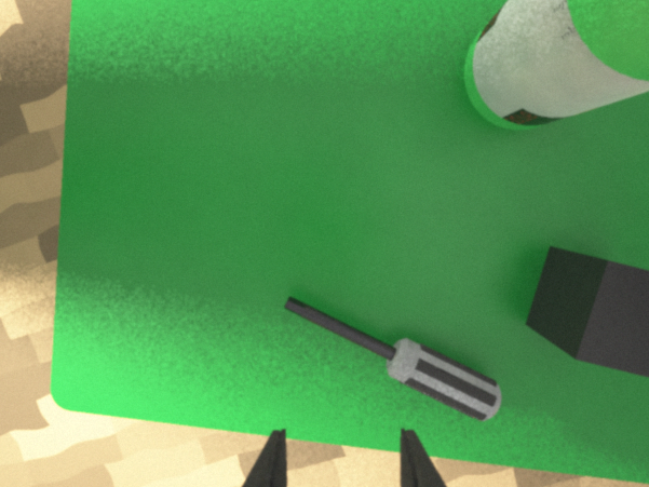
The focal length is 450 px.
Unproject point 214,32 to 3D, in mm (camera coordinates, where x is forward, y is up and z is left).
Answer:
(230, 106, 56)

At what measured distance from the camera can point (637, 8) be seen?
0.108 meters

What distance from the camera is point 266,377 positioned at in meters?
0.250

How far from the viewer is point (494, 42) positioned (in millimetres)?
186

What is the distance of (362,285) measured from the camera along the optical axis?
243 mm

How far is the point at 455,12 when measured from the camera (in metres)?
0.226

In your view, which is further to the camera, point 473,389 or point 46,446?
point 46,446

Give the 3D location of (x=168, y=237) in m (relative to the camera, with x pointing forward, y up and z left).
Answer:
(0.242, 0.003, 0.083)

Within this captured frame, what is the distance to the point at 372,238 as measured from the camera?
0.240 meters

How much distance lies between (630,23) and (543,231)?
0.140 m

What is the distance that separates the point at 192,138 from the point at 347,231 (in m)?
0.094

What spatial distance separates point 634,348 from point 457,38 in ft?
0.546

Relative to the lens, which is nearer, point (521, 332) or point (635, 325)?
point (635, 325)

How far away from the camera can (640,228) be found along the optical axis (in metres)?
0.235

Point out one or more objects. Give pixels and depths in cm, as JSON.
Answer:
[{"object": "bottle", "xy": [571, 53], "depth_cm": 13.7}, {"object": "screwdriver", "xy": [418, 366], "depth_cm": 22.3}, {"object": "block", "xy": [604, 310], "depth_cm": 18.9}]

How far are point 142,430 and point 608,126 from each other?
0.985ft

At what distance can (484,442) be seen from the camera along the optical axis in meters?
0.251
